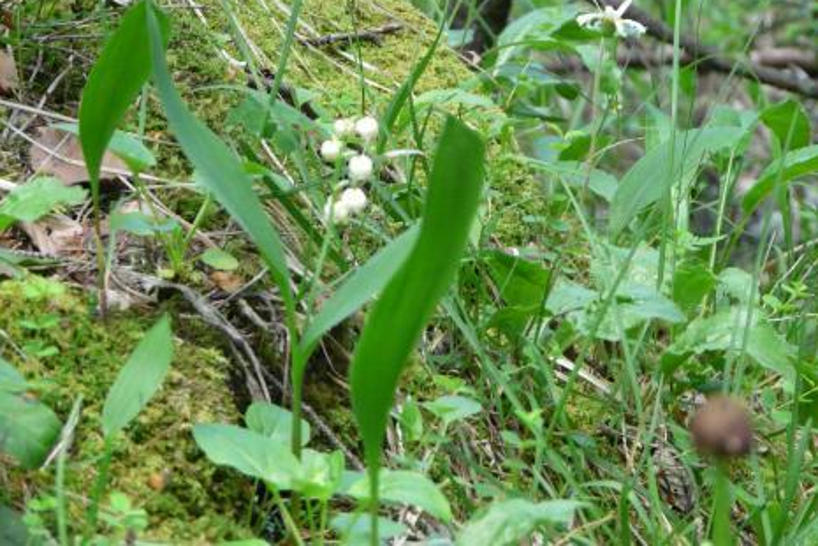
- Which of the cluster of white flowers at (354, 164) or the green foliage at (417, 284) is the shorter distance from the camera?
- The green foliage is in front.
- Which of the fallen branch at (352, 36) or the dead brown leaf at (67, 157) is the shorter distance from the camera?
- The dead brown leaf is in front.
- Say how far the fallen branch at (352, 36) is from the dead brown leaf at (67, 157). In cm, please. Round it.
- The distance is about 24cm.
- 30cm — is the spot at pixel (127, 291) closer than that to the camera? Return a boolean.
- False
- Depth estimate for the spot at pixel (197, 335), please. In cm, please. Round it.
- 75cm.
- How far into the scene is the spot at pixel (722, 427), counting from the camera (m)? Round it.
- About 0.53m from the camera.
